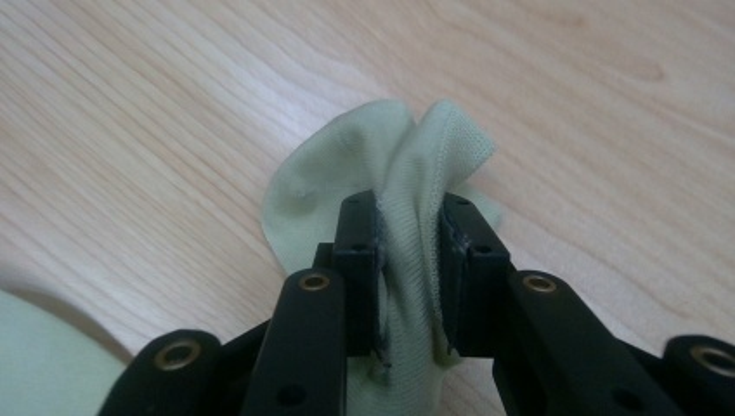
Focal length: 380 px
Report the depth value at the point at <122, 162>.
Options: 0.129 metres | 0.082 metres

0.129 metres

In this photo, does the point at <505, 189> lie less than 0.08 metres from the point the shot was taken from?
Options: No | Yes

No

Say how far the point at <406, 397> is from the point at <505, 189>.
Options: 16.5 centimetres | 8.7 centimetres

8.7 centimetres

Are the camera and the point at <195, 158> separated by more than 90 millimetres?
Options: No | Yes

Yes

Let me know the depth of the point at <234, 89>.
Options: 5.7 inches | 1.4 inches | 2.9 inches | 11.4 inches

5.7 inches

